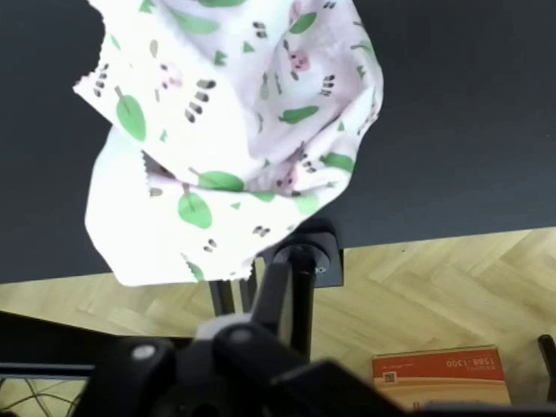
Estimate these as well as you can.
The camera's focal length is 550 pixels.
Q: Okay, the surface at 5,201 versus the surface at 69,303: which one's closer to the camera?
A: the surface at 5,201
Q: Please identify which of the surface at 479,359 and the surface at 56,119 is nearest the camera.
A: the surface at 56,119
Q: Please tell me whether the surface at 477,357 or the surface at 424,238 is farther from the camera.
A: the surface at 477,357
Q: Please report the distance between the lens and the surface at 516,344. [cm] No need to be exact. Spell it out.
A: one hundred seventy-two centimetres
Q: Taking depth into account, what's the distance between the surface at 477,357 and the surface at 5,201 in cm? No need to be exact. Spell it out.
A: one hundred fifty-seven centimetres
